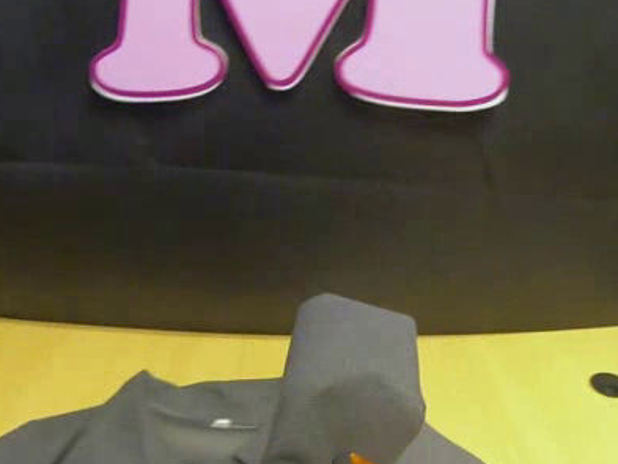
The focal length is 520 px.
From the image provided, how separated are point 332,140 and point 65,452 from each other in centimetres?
40.0

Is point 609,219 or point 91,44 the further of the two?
point 609,219

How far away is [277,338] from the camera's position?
0.59 metres

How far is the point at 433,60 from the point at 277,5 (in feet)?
0.45

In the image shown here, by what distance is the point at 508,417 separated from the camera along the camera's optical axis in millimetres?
447

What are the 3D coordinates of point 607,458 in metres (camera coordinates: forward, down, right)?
(0.371, 0.239, 0.282)

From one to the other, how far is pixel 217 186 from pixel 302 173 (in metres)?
0.08

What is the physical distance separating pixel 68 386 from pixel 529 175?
53.3cm

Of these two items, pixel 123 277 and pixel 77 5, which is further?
pixel 123 277

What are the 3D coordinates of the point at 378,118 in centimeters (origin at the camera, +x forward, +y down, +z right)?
(42.7, -11.2, 6.0)

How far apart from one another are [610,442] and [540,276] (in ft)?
0.76

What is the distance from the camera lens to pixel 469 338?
587 millimetres

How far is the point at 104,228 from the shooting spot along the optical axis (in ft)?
1.58

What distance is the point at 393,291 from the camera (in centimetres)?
54.6

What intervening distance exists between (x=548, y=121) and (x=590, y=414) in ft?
1.11

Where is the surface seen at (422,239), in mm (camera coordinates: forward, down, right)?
(505, 9, 115)

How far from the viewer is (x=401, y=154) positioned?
44.8 cm

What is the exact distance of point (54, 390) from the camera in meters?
0.46

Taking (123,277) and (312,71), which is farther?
(123,277)

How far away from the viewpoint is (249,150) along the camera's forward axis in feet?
1.44

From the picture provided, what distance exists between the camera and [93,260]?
0.51 meters

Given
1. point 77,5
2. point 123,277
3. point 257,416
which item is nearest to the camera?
point 77,5

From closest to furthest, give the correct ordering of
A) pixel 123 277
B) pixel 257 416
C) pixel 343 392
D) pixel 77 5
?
pixel 343 392 < pixel 77 5 < pixel 257 416 < pixel 123 277
